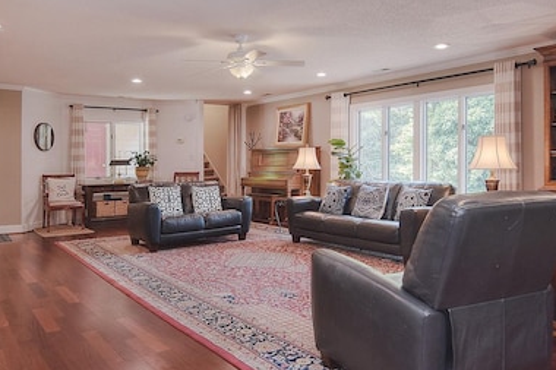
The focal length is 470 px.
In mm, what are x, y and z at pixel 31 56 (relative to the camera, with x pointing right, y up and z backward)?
(-2846, 1490, -5350)

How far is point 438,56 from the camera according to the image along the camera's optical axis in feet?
18.2

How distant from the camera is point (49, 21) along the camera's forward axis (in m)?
4.02

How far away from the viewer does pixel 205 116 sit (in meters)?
11.0

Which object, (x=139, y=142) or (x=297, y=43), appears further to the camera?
(x=139, y=142)

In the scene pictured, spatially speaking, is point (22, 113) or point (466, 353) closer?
point (466, 353)

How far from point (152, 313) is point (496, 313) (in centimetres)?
237

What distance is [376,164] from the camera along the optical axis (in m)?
7.00

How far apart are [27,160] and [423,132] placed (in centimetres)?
624

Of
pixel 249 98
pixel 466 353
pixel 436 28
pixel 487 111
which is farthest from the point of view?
pixel 249 98

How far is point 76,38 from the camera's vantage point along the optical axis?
4600 millimetres

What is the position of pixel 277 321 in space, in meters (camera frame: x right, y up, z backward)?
(0.00, -0.92, -3.21)

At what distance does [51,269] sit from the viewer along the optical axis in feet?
15.7

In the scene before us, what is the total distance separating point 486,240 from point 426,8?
265 cm

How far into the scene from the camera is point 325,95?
25.5 ft

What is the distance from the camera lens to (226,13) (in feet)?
12.6

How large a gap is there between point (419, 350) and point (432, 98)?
4.97 metres

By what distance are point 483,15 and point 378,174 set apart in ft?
10.7

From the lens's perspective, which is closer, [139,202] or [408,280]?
[408,280]

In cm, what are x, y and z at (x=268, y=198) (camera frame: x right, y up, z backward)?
(-17, -23, -825)

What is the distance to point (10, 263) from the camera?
505 centimetres

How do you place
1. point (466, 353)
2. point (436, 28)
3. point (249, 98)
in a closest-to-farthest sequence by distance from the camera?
point (466, 353) → point (436, 28) → point (249, 98)

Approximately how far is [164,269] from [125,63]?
106 inches
